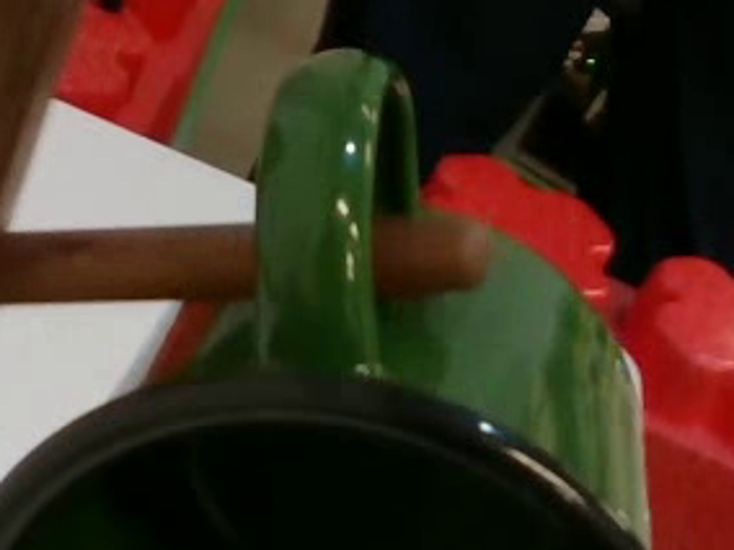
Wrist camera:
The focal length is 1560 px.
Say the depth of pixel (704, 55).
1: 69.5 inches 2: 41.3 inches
2
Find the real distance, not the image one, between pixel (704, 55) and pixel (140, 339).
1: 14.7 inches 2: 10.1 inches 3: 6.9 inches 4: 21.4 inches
4
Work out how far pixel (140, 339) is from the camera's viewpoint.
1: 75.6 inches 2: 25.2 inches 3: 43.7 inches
2
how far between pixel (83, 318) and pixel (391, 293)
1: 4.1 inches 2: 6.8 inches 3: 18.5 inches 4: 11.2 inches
3
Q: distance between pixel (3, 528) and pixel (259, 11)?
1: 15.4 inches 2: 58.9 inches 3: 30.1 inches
2
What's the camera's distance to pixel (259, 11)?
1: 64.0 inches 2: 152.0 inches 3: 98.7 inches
1
